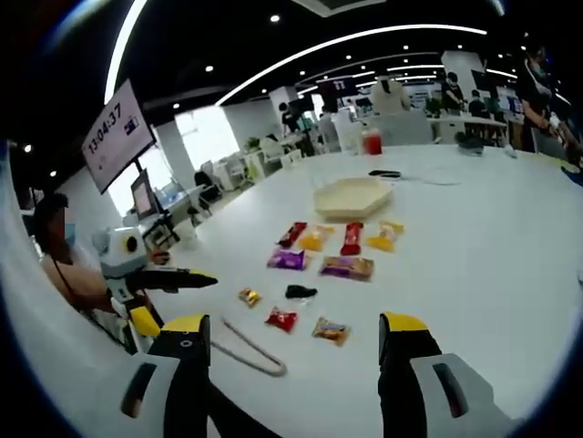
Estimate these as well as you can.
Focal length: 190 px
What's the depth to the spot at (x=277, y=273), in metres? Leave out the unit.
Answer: 0.351
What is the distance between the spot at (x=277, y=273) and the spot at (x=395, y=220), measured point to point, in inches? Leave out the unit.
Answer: 10.4
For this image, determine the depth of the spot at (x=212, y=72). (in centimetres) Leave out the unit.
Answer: 296.1
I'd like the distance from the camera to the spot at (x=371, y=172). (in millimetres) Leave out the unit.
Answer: 611
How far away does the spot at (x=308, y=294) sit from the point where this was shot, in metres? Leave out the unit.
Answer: 0.275
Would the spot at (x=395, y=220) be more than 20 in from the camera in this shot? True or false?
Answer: false
